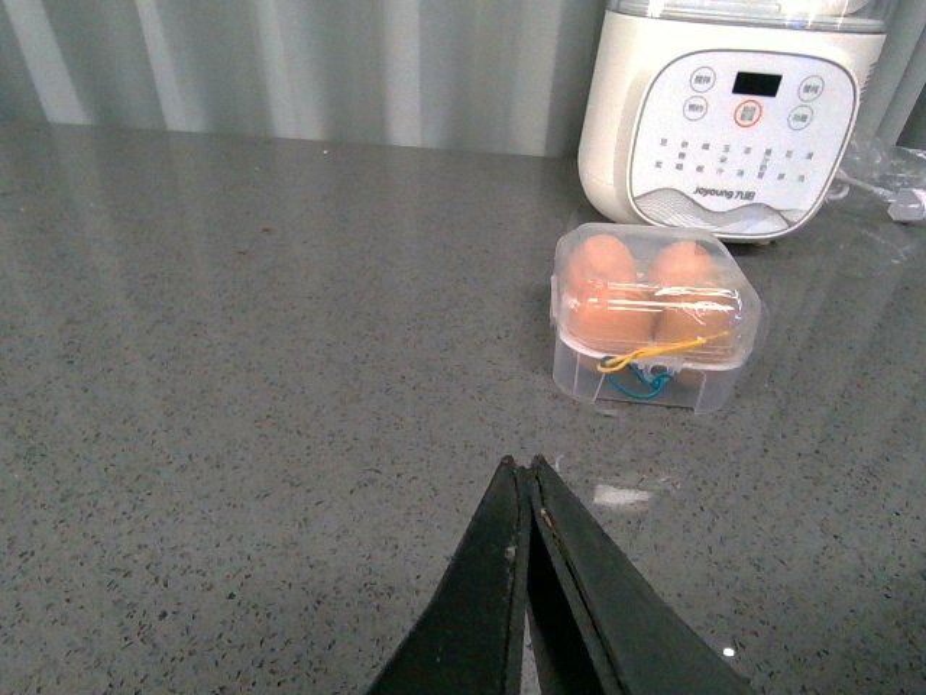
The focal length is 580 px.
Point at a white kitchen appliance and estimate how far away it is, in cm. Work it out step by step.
Location: (721, 112)
Opposite edges: (592, 84), (852, 127)
Size in the image = sqrt((852 - 592)**2 + (127 - 84)**2) = 264 px
True size ~ 19.5 cm
Distance = focal length * true size / size in the image = 580 * 19.5 / 264 = 42.8 cm
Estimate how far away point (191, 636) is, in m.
0.19
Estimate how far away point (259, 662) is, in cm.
18.5
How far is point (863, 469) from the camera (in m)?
0.28
